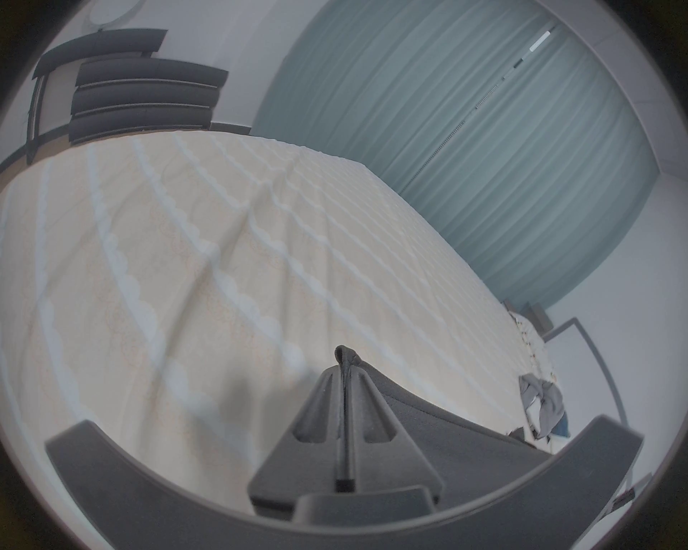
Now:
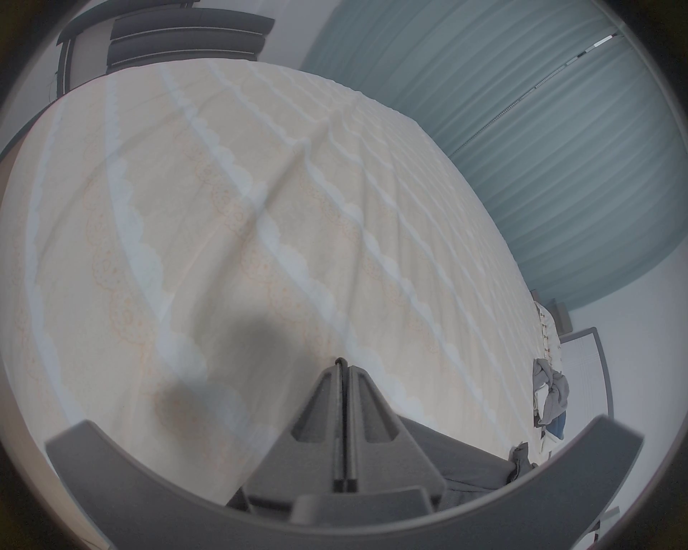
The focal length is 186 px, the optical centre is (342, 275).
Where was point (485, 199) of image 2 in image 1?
[441, 226]
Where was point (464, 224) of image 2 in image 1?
[417, 272]
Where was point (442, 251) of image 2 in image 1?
[387, 323]
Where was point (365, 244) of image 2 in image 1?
[283, 358]
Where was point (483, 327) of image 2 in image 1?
[446, 386]
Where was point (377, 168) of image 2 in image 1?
[307, 244]
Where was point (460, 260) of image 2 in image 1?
[411, 322]
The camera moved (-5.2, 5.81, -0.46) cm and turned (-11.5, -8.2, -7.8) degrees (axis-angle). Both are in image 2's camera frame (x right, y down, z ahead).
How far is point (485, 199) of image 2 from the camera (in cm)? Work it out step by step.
Same point in image 1: (441, 226)
Lens distortion: too large to triangulate
Depth by eye ≈ 108.0 cm
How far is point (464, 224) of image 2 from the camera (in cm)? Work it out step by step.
Same point in image 1: (417, 272)
Lens distortion: too large to triangulate
Depth by eye ≈ 37.1 cm
